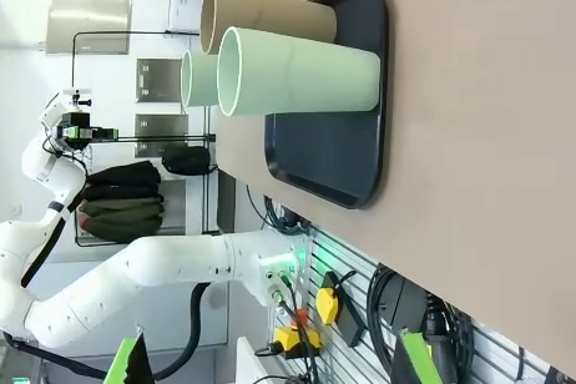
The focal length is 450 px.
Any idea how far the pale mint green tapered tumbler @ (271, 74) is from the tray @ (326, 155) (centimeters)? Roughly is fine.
~21 cm
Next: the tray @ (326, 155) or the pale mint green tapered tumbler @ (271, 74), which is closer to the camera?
It's the pale mint green tapered tumbler.
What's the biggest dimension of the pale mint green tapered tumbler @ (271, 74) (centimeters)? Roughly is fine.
close to 17 cm
